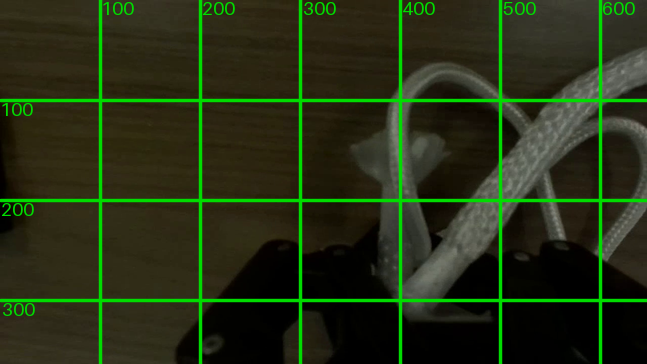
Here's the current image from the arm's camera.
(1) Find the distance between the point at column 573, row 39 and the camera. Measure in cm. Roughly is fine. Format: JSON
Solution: {"value_cm": 15}
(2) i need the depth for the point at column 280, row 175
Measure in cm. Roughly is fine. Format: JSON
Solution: {"value_cm": 16}
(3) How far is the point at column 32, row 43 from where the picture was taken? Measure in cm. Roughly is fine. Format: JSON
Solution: {"value_cm": 16}
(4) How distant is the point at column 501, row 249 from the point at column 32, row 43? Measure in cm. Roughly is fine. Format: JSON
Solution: {"value_cm": 22}
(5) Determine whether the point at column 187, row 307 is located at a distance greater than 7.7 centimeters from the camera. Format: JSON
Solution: {"value": true}
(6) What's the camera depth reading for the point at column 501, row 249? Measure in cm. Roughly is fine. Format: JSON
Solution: {"value_cm": 17}
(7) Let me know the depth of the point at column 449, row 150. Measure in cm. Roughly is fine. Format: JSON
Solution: {"value_cm": 16}
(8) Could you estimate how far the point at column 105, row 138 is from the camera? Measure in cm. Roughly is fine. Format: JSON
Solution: {"value_cm": 16}
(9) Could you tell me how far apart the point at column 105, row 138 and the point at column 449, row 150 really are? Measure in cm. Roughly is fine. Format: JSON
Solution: {"value_cm": 15}
